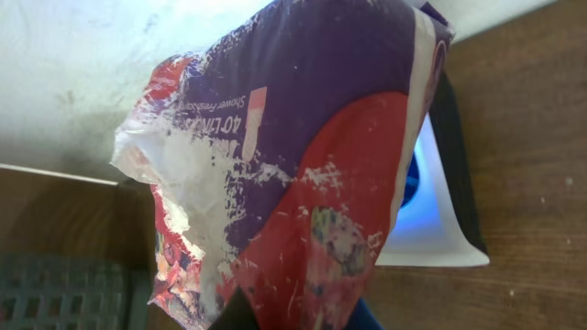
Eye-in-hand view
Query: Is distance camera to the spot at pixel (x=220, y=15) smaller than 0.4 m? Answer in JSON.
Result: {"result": true}
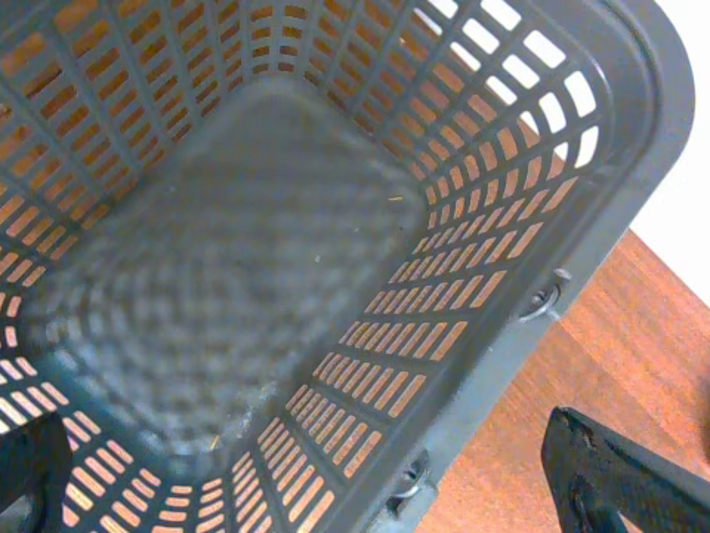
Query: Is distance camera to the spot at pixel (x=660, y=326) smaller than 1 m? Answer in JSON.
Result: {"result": true}
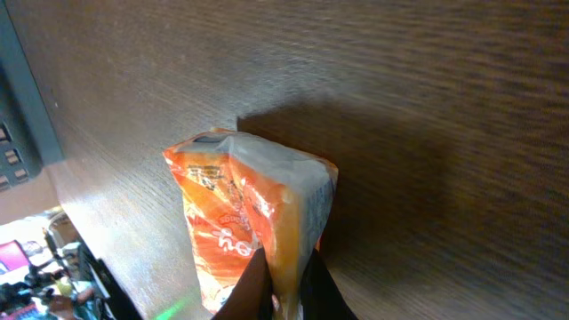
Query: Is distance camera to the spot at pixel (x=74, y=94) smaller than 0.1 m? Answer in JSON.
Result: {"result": false}
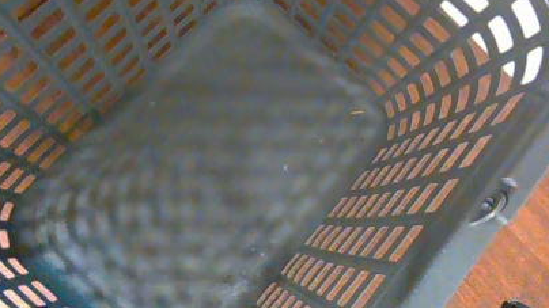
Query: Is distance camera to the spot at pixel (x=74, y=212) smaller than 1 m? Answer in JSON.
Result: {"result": true}
